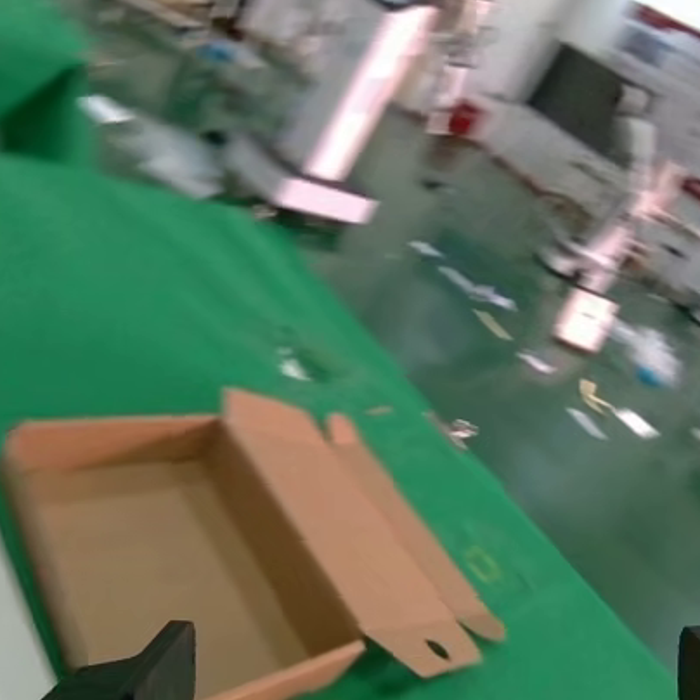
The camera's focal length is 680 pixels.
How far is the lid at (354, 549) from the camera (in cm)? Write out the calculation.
True size ≈ 32.0 cm
Edge pixels: (238, 390), (443, 671)
Size in the image = sqrt((443 - 238)^2 + (671 - 390)^2) = 348 px
Depth = focal length * true size / size in the image = 680 * 32.0 / 348 = 62.5 cm
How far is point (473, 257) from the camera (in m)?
4.946
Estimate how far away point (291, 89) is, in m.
5.880
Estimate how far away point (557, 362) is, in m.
3.987
